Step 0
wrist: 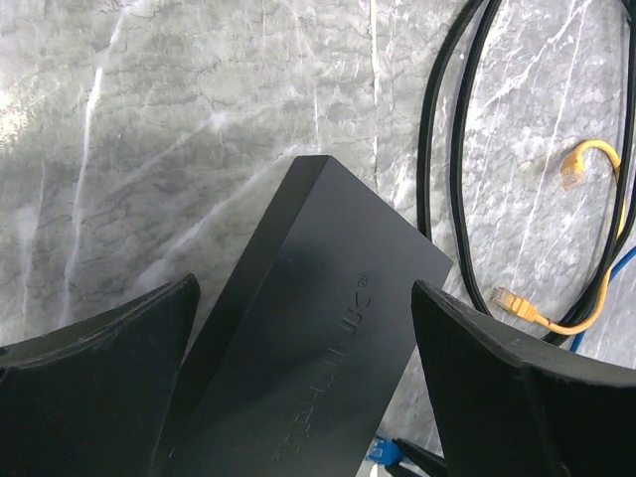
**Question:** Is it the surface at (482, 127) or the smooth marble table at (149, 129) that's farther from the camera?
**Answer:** the surface at (482, 127)

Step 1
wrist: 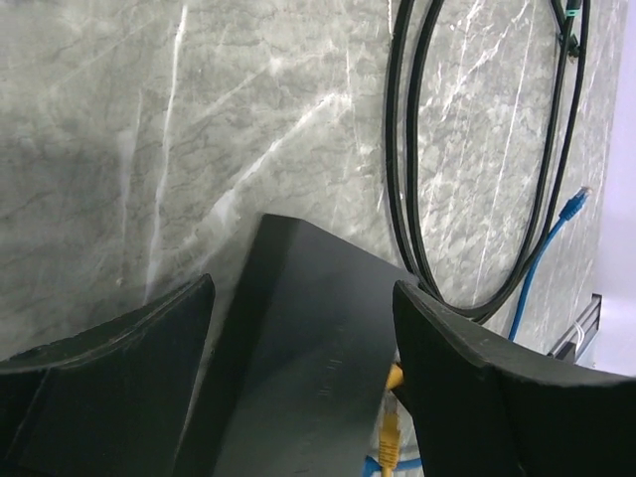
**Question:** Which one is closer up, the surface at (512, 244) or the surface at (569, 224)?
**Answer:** the surface at (512, 244)

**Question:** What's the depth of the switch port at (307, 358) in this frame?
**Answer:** 16.6 cm

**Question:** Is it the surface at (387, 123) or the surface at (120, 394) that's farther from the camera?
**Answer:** the surface at (387, 123)

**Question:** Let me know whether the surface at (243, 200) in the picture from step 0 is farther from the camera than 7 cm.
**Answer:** yes

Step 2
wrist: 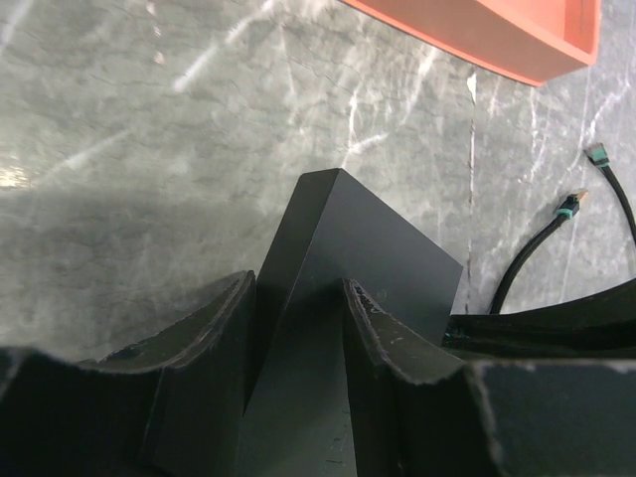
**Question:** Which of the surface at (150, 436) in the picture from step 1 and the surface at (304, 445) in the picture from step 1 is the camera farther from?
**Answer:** the surface at (304, 445) in the picture from step 1

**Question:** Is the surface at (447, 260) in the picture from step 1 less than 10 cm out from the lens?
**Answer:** no

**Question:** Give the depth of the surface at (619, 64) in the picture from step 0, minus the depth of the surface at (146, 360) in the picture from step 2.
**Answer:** 26.9 cm

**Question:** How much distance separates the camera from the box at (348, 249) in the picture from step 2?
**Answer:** 15.3 cm

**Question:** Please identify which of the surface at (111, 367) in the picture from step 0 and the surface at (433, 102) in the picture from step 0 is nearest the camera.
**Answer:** the surface at (111, 367) in the picture from step 0

